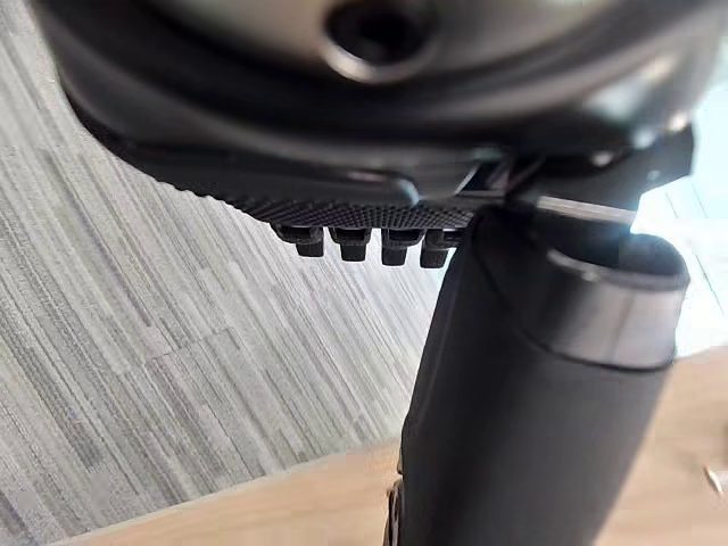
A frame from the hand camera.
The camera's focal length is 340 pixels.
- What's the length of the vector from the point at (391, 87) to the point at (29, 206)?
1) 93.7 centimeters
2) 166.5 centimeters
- 1
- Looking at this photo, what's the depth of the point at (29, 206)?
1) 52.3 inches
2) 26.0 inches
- 2
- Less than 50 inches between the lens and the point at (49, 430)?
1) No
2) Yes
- 2
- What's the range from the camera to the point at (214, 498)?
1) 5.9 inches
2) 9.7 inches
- 2
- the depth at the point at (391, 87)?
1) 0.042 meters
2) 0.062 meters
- 1
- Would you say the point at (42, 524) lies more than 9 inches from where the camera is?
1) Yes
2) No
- 1
